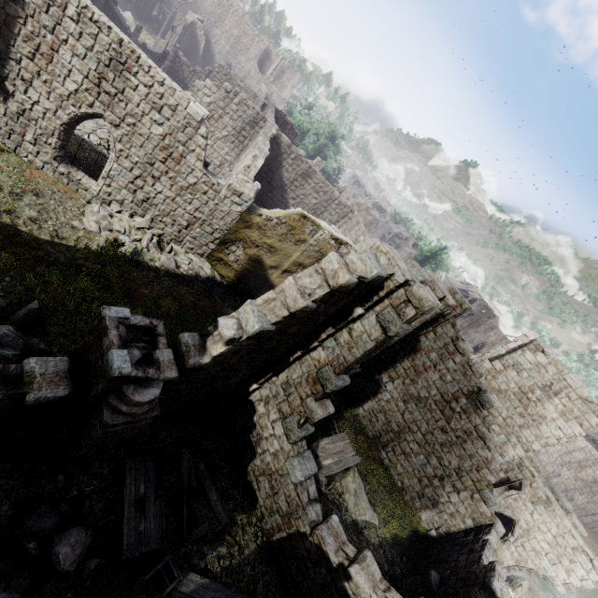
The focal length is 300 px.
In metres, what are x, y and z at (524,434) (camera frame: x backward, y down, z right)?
(-16.58, 7.49, 12.51)

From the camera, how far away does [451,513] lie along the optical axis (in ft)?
47.0

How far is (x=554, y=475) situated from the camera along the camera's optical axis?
35.5 m

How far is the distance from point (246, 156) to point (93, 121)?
378 inches

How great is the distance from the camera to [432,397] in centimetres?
1529

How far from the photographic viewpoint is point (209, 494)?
8547 mm

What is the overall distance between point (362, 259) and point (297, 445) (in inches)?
238

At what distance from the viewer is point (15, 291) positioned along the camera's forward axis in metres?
8.84

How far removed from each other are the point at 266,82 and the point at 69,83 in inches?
2421

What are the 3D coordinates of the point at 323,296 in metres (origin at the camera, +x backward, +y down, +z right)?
(-6.72, -0.05, 0.56)

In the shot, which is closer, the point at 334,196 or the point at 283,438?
the point at 283,438

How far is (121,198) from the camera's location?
1373cm

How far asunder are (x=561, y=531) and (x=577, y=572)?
167 cm

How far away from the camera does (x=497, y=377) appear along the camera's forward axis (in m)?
18.0

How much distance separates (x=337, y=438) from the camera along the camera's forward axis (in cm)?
1375

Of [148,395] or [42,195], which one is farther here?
[42,195]

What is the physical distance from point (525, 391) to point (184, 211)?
68.3ft

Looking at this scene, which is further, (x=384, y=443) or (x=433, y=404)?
(x=384, y=443)

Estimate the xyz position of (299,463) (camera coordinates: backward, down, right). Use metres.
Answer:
(-8.78, 4.84, 0.01)

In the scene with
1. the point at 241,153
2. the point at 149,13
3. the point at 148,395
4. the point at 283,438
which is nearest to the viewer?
the point at 148,395

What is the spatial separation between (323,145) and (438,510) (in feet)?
169

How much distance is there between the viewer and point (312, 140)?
53250 millimetres

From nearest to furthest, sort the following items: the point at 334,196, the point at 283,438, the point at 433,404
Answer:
the point at 283,438 → the point at 433,404 → the point at 334,196
